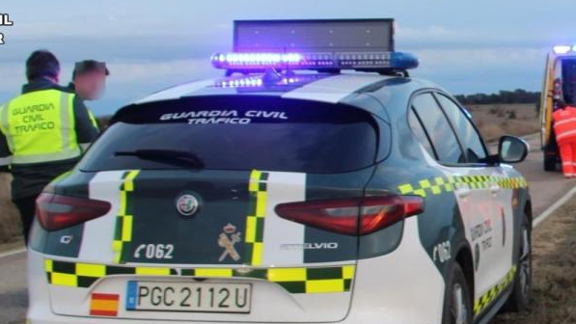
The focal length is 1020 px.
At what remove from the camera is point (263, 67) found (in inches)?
236

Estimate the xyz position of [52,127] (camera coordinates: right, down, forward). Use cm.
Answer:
(-160, -23, 706)

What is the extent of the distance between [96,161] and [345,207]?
1.24 metres

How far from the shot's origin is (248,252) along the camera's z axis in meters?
4.25

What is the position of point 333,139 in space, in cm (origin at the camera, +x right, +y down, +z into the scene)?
(20, -10, 456)

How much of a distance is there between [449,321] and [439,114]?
1.66m

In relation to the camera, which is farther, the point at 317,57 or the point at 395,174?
the point at 317,57

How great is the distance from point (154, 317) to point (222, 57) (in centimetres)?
231

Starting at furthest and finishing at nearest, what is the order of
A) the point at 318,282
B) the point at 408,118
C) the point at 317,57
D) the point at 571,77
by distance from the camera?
the point at 571,77 > the point at 317,57 > the point at 408,118 > the point at 318,282

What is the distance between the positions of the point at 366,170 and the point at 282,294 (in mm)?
654

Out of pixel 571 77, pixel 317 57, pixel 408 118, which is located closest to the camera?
pixel 408 118

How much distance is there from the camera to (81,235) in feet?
14.7

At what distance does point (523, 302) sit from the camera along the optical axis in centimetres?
728

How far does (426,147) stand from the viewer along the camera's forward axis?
5214mm

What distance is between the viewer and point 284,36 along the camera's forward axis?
8.27 m

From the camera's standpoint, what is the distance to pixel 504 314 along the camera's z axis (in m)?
7.19

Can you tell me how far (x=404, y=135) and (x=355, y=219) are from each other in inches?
31.3

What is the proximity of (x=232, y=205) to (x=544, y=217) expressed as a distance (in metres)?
10.3

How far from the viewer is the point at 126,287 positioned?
14.3 ft

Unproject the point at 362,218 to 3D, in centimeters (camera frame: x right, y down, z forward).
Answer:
(31, 23, 424)

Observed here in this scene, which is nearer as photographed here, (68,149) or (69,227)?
(69,227)

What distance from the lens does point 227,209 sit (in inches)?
170
